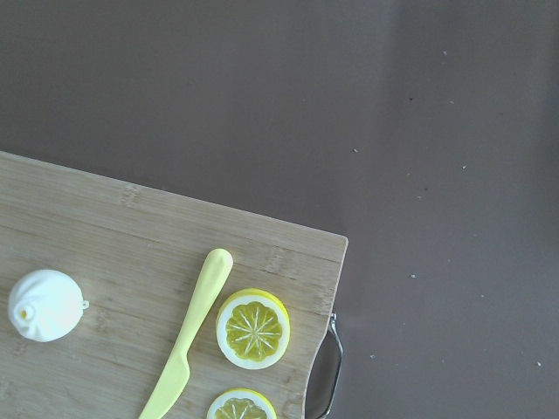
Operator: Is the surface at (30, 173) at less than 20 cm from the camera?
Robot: no
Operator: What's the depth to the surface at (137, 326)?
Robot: 34.4 cm
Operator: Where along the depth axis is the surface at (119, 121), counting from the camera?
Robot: 36.0 cm
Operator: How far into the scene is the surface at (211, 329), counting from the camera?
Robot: 33.4 cm
